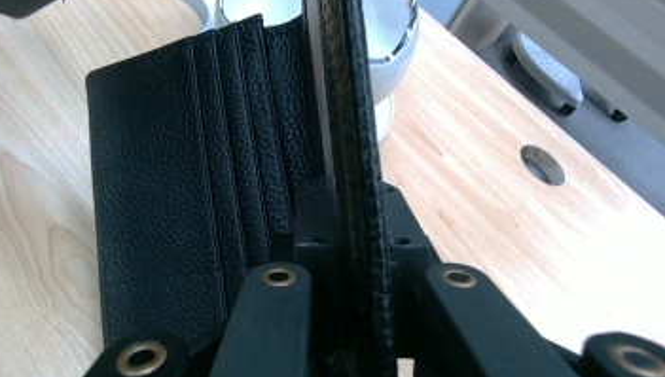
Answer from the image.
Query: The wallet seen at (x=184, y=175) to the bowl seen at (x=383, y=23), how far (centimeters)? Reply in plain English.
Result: Straight-line distance, the wallet seen at (x=184, y=175) to the bowl seen at (x=383, y=23): 16.2 cm.
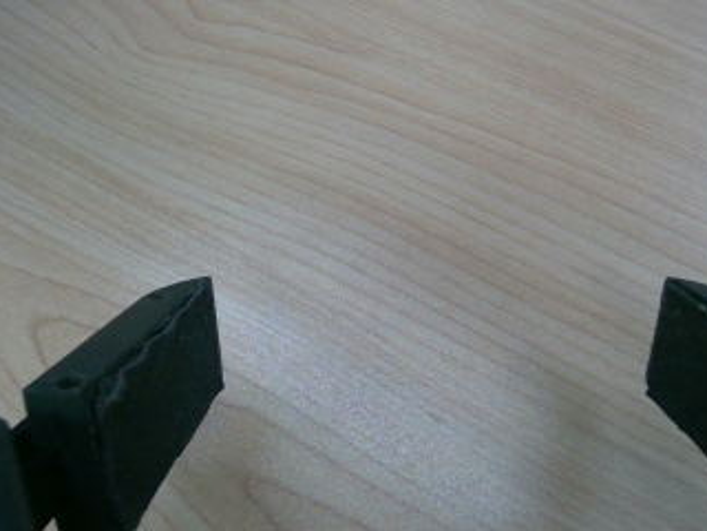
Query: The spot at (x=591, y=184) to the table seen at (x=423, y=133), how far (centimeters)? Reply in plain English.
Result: Straight-line distance, the spot at (x=591, y=184) to the table seen at (x=423, y=133): 5.5 cm.
